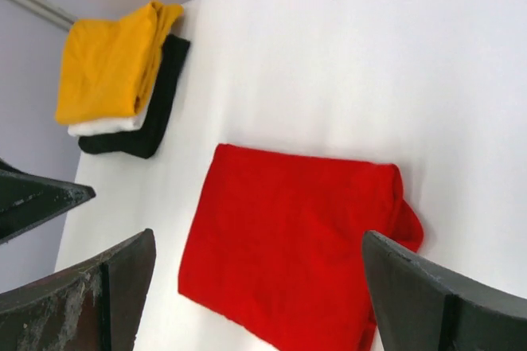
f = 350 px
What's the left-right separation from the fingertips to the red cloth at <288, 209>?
29 millimeters to the right

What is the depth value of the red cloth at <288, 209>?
395 millimeters

